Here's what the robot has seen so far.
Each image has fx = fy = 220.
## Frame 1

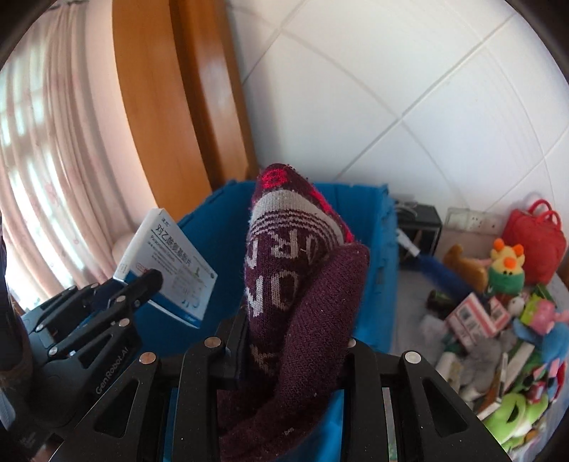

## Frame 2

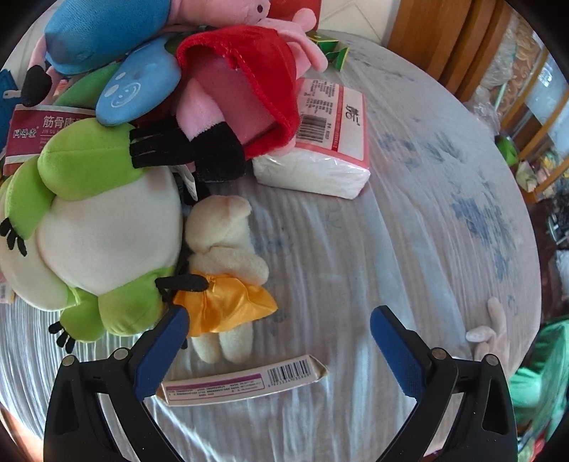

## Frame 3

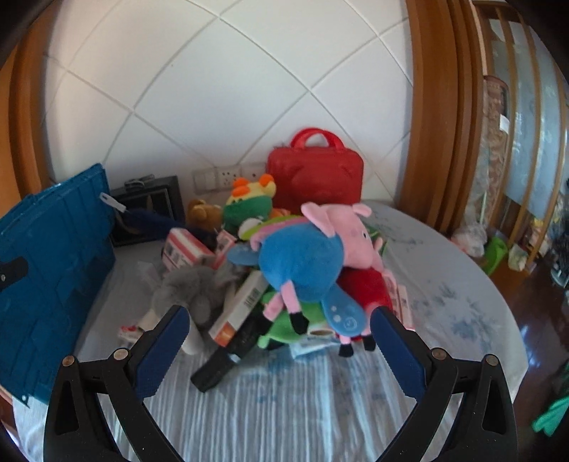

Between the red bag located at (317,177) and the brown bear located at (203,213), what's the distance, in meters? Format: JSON {"value_m": 0.320}
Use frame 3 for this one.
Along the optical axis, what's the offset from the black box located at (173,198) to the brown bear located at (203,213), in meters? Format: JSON {"value_m": -0.088}
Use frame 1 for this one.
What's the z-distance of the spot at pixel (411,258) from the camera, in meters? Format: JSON {"value_m": 0.546}
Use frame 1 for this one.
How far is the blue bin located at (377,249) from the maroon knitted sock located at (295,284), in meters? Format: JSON {"value_m": 0.227}
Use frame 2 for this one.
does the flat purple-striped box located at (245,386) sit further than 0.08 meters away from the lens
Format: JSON {"value": true}
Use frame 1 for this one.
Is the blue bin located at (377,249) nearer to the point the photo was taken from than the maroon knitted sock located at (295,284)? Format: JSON {"value": false}
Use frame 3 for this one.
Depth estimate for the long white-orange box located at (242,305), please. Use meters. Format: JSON {"value_m": 0.312}
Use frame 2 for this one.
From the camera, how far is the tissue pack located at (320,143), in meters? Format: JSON {"value_m": 0.137}
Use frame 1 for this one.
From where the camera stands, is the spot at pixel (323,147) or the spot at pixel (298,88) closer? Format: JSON {"value": "spot at pixel (298,88)"}
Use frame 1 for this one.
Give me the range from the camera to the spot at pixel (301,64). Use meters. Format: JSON {"value_m": 0.430}
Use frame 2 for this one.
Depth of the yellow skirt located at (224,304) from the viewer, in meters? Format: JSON {"value_m": 0.117}
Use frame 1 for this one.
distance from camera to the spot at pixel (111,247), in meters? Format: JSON {"value_m": 0.958}
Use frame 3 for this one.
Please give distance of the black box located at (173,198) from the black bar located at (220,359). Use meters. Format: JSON {"value_m": 0.478}
